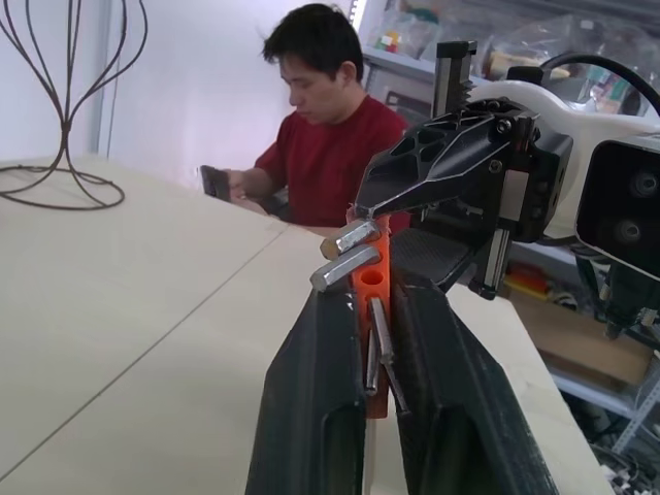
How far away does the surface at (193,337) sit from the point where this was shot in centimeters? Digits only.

34.5

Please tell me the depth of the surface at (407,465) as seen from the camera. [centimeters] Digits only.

7.1

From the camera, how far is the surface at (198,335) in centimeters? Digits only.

34.9

